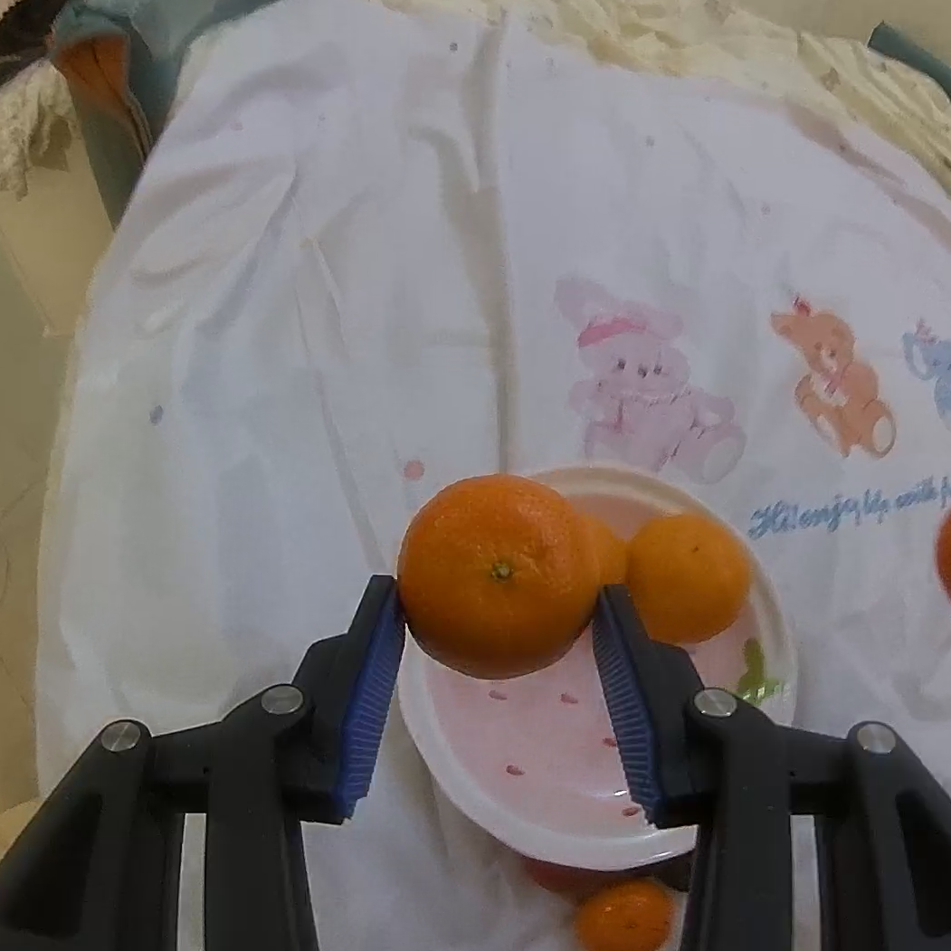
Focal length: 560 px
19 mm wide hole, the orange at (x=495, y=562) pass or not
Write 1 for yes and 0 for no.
0
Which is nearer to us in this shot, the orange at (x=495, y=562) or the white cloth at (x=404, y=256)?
the orange
